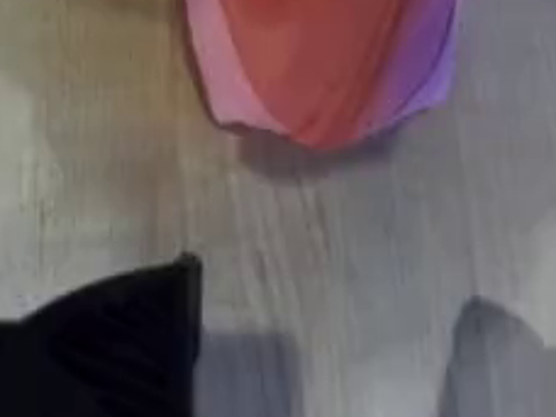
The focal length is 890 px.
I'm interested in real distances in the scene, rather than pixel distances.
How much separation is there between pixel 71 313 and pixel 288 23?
0.097 meters

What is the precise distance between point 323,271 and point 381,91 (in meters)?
0.061

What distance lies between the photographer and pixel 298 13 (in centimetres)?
22.6

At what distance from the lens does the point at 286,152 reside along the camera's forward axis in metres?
0.276

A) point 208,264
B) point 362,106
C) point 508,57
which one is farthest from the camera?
point 508,57

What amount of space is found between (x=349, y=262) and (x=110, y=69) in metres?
0.093

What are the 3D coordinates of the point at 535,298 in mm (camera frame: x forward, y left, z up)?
(283, -79, -28)

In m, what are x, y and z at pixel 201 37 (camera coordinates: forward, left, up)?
(0.259, 0.023, 0.050)

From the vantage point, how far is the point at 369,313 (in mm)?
269

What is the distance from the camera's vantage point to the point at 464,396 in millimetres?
270

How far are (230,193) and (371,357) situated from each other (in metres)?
0.064

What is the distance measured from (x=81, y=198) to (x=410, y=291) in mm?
103

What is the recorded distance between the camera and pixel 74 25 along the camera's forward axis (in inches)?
10.60

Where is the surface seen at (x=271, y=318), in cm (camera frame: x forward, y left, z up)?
(26.1, 0.2, -3.2)

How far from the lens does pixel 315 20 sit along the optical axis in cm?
22.4

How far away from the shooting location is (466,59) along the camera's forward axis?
0.299m

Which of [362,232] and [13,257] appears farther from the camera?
[362,232]

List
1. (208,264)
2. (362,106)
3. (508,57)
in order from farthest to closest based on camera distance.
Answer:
(508,57), (208,264), (362,106)

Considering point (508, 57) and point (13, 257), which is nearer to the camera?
point (13, 257)

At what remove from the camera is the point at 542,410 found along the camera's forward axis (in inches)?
10.79

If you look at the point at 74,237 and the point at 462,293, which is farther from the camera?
the point at 462,293

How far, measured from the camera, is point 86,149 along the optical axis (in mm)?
260

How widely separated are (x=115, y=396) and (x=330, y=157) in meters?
0.136
